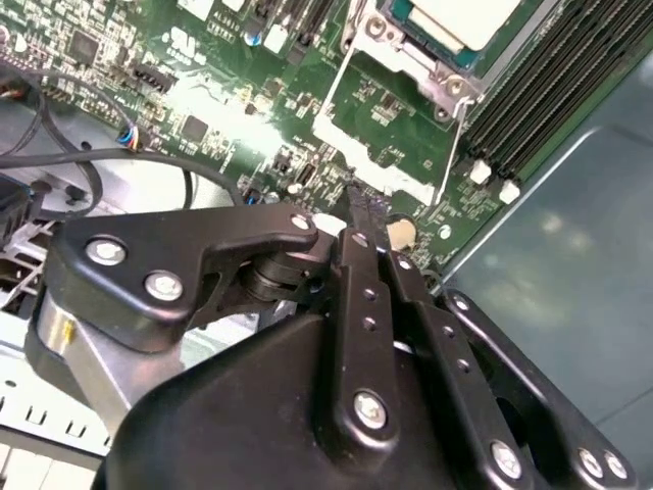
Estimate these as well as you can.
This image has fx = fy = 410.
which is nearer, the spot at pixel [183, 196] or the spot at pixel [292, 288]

spot at pixel [292, 288]

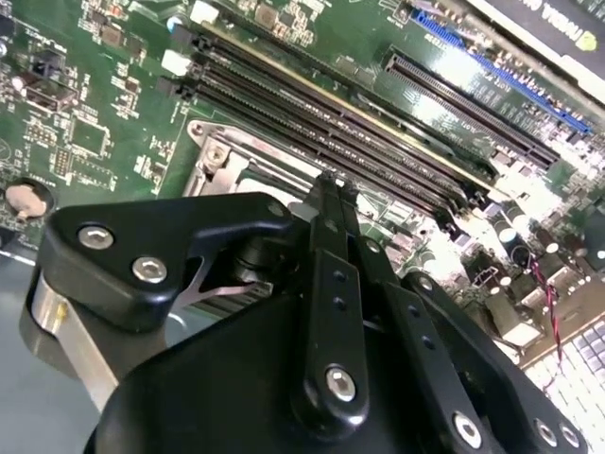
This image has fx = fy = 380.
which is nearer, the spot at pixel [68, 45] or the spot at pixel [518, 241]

spot at pixel [68, 45]

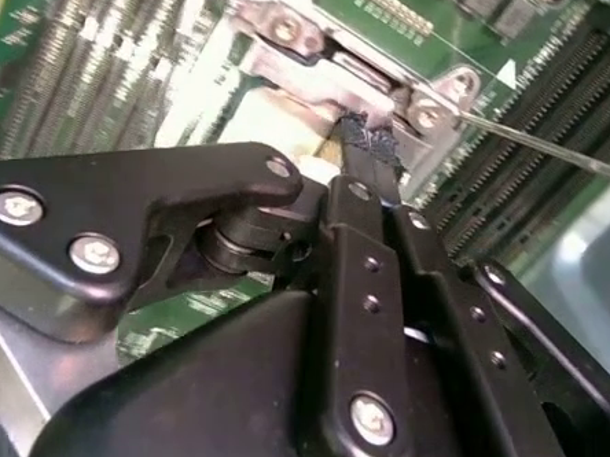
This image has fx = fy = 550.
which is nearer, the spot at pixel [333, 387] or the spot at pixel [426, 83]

spot at pixel [333, 387]

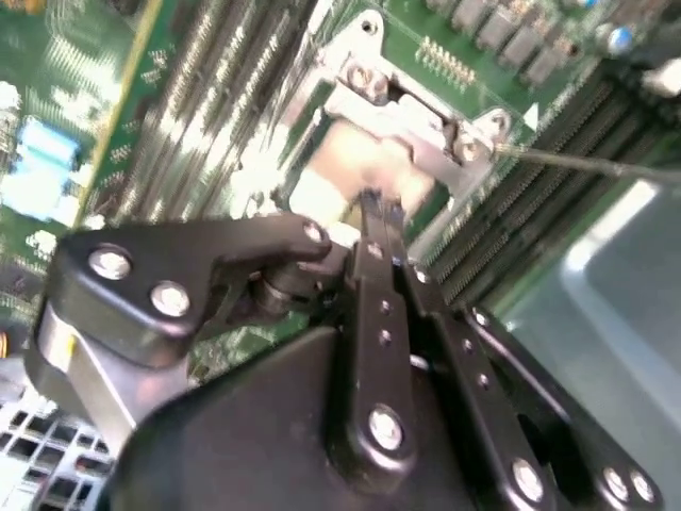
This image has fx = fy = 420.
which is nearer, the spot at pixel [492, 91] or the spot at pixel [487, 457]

spot at pixel [487, 457]

